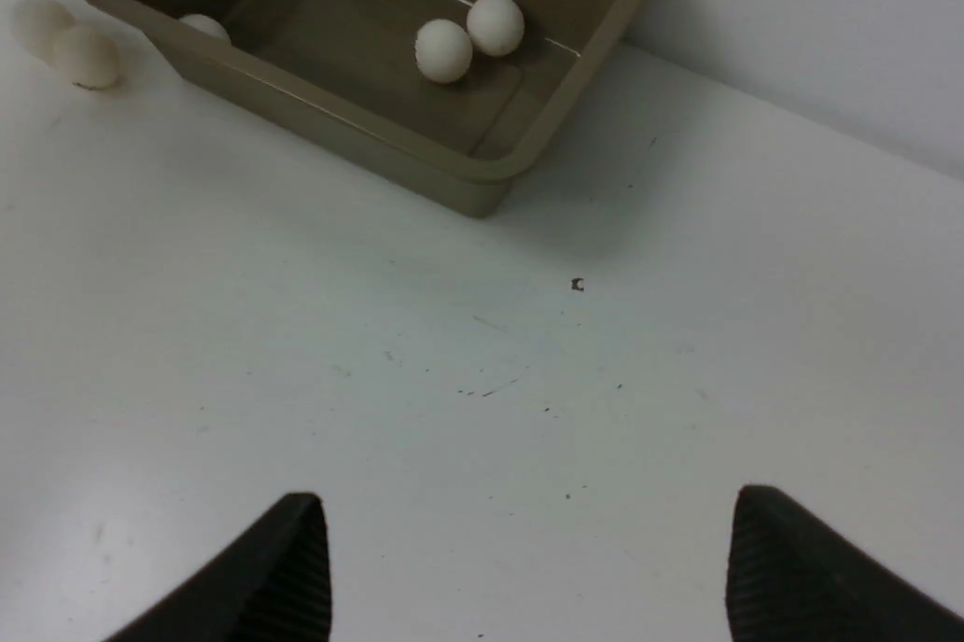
Question: Is pulling the plain ball at x=85, y=48 to the right in the photo a way to move it away from the table tennis ball at x=441, y=39?
Answer: no

Question: From the viewpoint of someone facing the lens, which side is the plain ball at x=85, y=48 on when compared to the table tennis ball at x=441, y=39, right or left?
Answer: right

